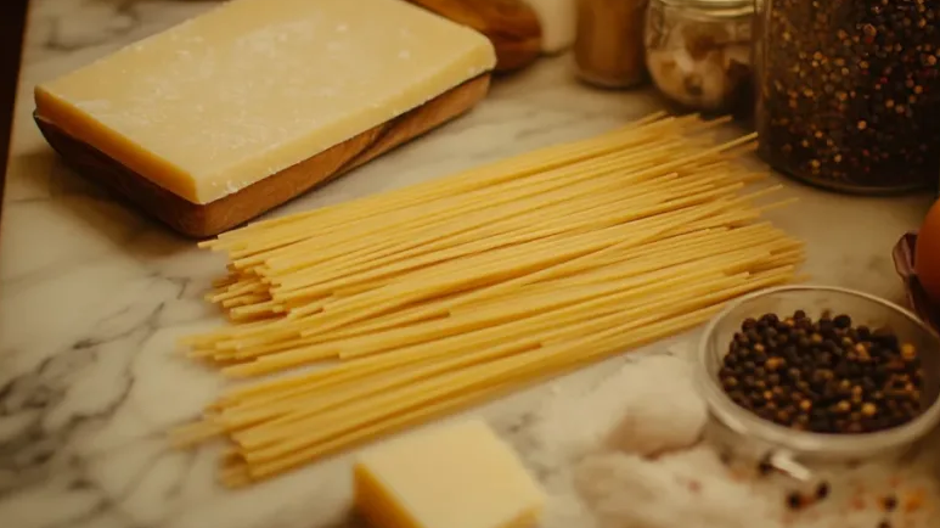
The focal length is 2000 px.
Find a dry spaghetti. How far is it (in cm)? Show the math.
Location: (479, 287)
Edges: (175, 437), (767, 192)
Size in pixels = sqrt((767 - 175)^2 + (437 - 192)^2) = 641 px
Physical size: about 26.0 cm
Depth = focal length * physical size / size in pixels = 2000 * 26.0 / 641 = 81.1 cm
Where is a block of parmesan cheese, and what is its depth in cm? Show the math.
Location: (263, 83)
Edges: (39, 121), (480, 34)
Size in pixels = sqrt((480 - 39)^2 + (121 - 34)^2) = 449 px
Physical size: about 20.1 cm
Depth = focal length * physical size / size in pixels = 2000 * 20.1 / 449 = 89.5 cm
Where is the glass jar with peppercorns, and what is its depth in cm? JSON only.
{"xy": [863, 4], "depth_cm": 82.8}
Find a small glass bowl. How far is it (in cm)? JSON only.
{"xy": [811, 443], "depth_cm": 70.3}
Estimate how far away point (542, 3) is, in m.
1.00
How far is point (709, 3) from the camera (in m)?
0.91
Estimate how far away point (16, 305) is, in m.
0.81
